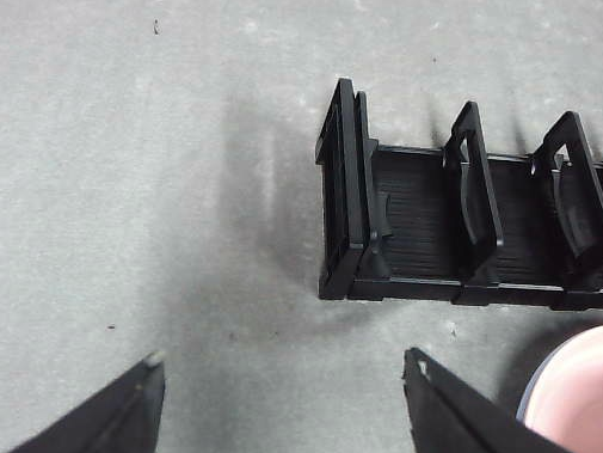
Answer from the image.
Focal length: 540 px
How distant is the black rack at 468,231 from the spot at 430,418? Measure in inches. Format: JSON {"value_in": 10.6}
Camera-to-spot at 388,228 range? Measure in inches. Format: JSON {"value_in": 14.7}
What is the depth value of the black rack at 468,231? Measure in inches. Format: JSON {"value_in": 14.0}
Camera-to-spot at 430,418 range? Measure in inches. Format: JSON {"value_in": 4.0}
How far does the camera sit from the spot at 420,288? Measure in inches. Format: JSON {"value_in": 13.9}
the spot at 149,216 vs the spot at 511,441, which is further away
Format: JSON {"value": "spot at 149,216"}
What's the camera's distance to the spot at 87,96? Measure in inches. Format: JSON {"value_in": 15.8}
